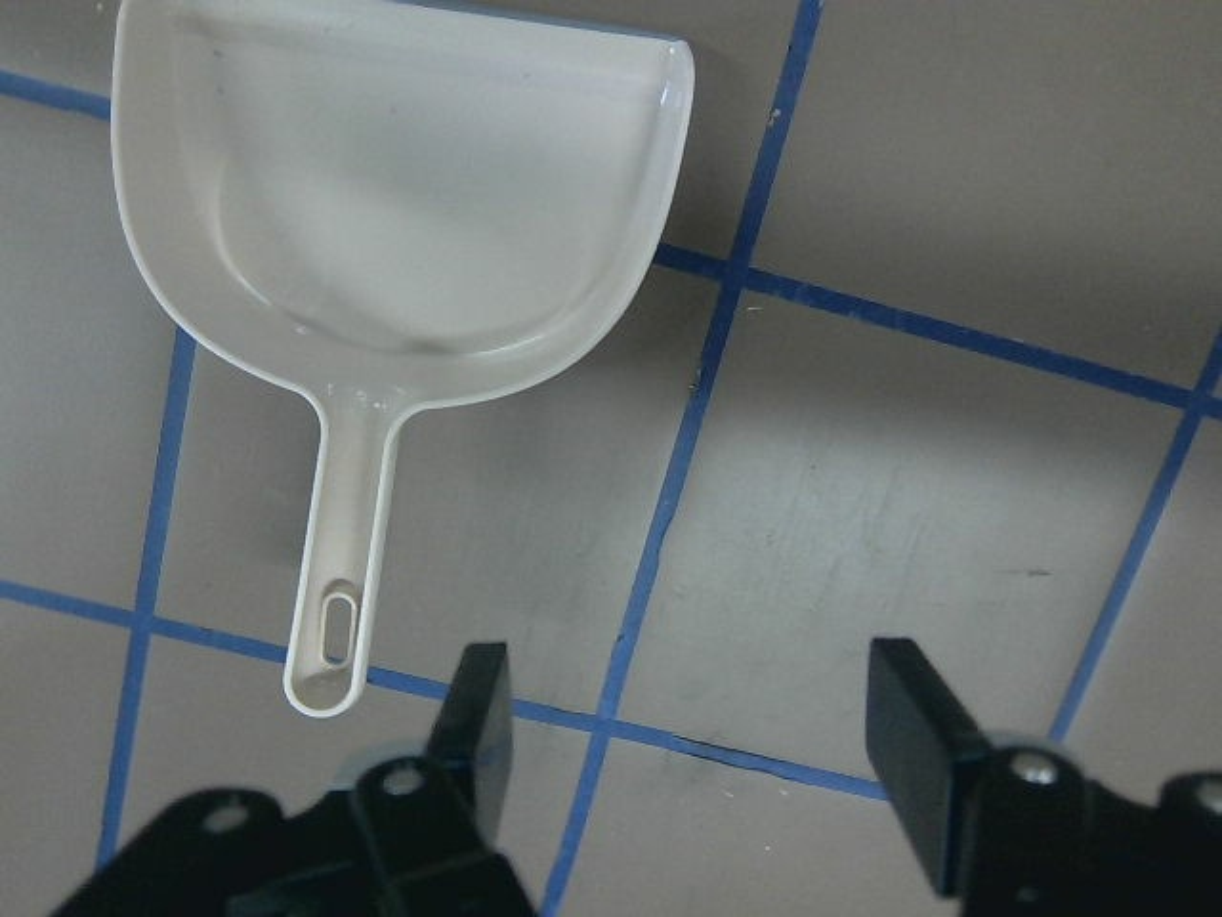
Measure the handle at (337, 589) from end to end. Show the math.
Physical size: about 12.8 cm
Edges: (323, 715), (360, 395)
Apparent size = sqrt((360 - 323)^2 + (715 - 395)^2) = 322 px
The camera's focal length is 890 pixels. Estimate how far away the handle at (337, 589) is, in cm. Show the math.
Distance = focal length * physical size / apparent size = 890 * 12.8 / 322 = 35.4 cm
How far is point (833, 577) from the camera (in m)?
0.449
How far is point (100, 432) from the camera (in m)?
0.419
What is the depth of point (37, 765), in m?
0.457
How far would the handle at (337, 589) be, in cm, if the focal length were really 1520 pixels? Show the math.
Distance = focal length * physical size / apparent size = 1520 * 12.8 / 322 = 60.4 cm
